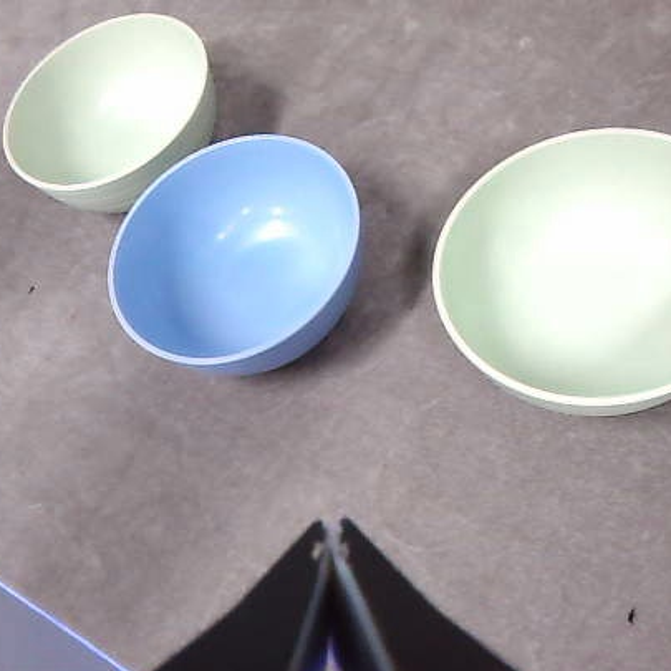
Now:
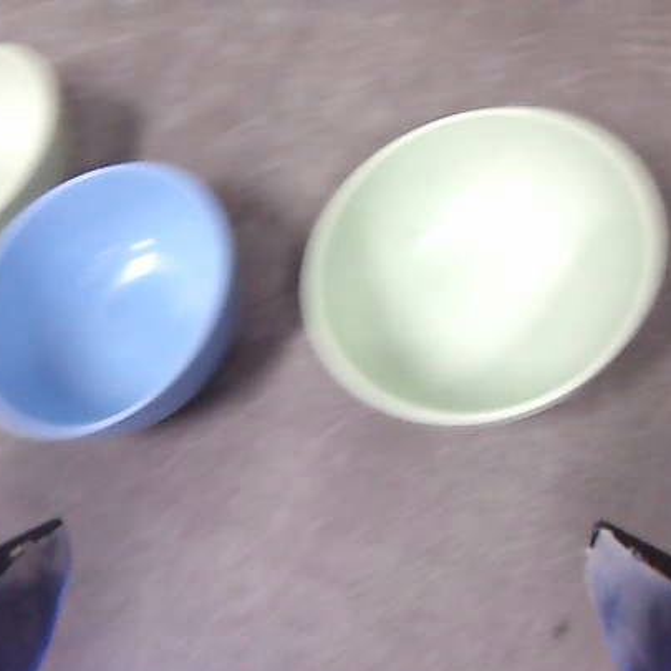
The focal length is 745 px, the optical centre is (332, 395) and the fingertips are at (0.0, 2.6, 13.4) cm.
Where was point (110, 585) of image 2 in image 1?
[204, 510]
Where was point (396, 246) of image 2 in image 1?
[515, 244]
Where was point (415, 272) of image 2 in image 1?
[529, 270]
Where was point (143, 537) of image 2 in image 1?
[240, 472]
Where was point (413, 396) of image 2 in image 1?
[515, 376]
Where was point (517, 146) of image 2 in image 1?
[645, 167]
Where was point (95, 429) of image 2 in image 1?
[213, 363]
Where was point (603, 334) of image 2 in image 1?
out of view
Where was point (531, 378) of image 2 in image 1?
[632, 379]
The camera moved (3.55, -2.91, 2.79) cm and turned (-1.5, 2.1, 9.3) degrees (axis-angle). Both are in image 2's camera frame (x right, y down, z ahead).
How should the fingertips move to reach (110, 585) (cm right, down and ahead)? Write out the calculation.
In image 1: (204, 510)
Lens distortion: small
Without the rotation = (204, 510) rotated by (1.5, -2.1, -9.3) degrees = (195, 512)
Shift in x = 195 - 110 = 85 px
Pixels from centre = 195 - 332 = -137 px
Depth = (focal length · move right - pixels from centre · move ahead) / shift = (745 · 3.55 - (-137) · 2.79) / 85 = (2644.75 - (-382.23)) / 85 = 3026.98 / 85 = 35.6 cm
Right of the camera = (x - centre x) · depth / focal length = (110 - 332) · 35.6 / 745 = -10.6 cm
Down from the camera = (y - centre y) · depth / focal length = (585 - 395) · 35.6 / 745 = 9.1 cm
From the fingertips = (right, down, depth) - fingertips = (-10.6, 9.1, 35.6) - (0.0, 2.6, 13.4) = (-10.6, 6.5, 22.2) cm
Between the fingers? no
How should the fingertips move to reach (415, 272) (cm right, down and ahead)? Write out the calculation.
In image 1: (529, 270)
Lens distortion: small
Without the rotation = (529, 270) rotated by (1.5, -2.1, -9.3) degrees = (477, 223)
Shift in x = 477 - 415 = 62 px
Pixels from centre = 477 - 332 = 145 px
Depth = (focal length · move right - pixels from centre · move ahead) / shift = (745 · 3.55 - 145 · 2.79) / 62 = (2644.75 - 404.55) / 62 = 2240.2 / 62 = 36.1 cm
Right of the camera = (x - centre x) · depth / focal length = (415 - 332) · 36.1 / 745 = 4.0 cm
Down from the camera = (y - centre y) · depth / focal length = (272 - 395) · 36.1 / 745 = -6.0 cm
From the fingertips = (right, down, depth) - fingertips = (4.0, -6.0, 36.1) - (0.0, 2.6, 13.4) = (4.0, -8.6, 22.7) cm
Between the fingers? no
